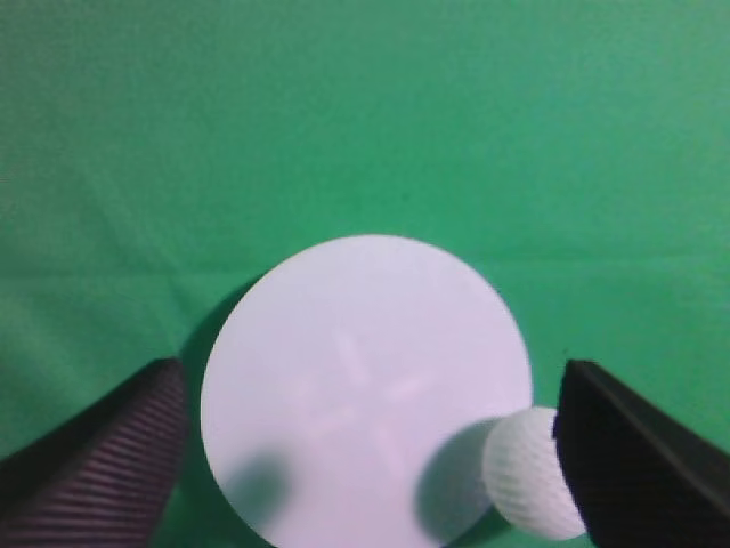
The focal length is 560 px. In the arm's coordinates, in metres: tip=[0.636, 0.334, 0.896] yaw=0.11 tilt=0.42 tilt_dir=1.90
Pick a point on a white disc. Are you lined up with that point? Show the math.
White disc: pixel (363, 364)
Where the gripper would land: (393, 352)
Offset right in the picture ≈ -0.011 m
Offset up in the picture ≈ -0.005 m
Picture right, in the arm's axes = (cos(yaw), sin(yaw)) = (cos(0.11), sin(0.11)) = (0.994, 0.110)
Picture up, in the arm's axes = (-sin(yaw), cos(yaw)) = (-0.110, 0.994)
Move = offset right · picture right + offset up · picture up = -0.011 · (0.994, 0.110) + (-0.005) · (-0.110, 0.994) = (-0.010, -0.006) m
Target = tip + move = (0.636, 0.334) + (-0.010, -0.006) = (0.626, 0.328) m
Length of the move = √((-0.010)² + (-0.006)²) = 0.012 m
Lined up (within 0.02 m)? 0.012 < 0.02, so yes
